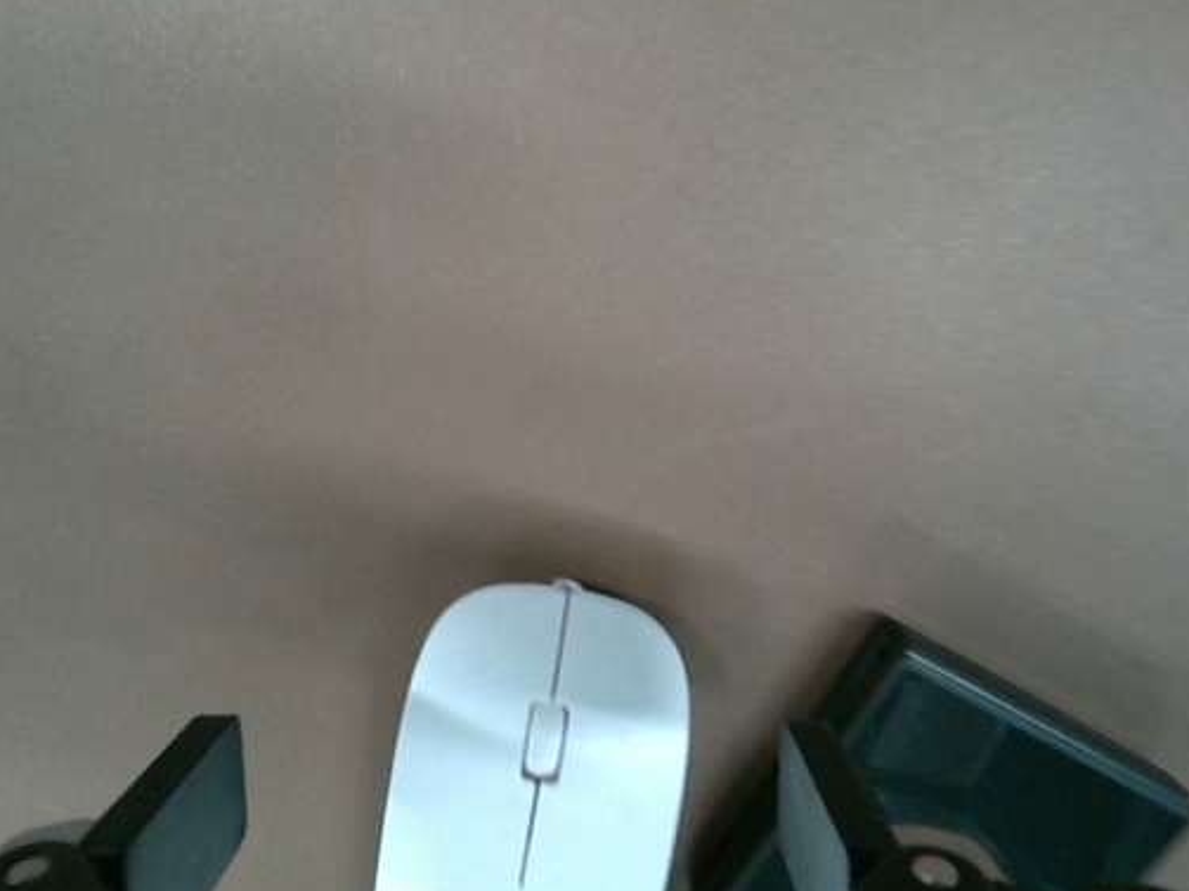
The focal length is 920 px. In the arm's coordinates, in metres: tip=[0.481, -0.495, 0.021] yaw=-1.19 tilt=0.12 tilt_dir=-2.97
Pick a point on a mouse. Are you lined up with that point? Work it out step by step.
Mouse: pixel (540, 771)
Where the gripper would land: (515, 766)
Gap right in the picture ≈ 0.004 m
Gap up in the picture ≈ -0.001 m
Picture right, in the arm's axes = (cos(yaw), sin(yaw)) = (cos(-1.19), sin(-1.19)) = (0.372, -0.928)
Picture up, in the arm's axes = (-sin(yaw), cos(yaw)) = (0.928, 0.372)
Move = gap right × picture right + gap up × picture up = 0.004 × (0.372, -0.928) + (-0.001) × (0.928, 0.372) = (0.001, -0.004) m
Goal = tip + move = (0.481, -0.495) + (0.001, -0.004) = (0.482, -0.499) m
Length of the move = √(0.001² + (-0.004)²) = 0.004 m
Lined up (within 0.02 m)? 0.004 < 0.02, so yes
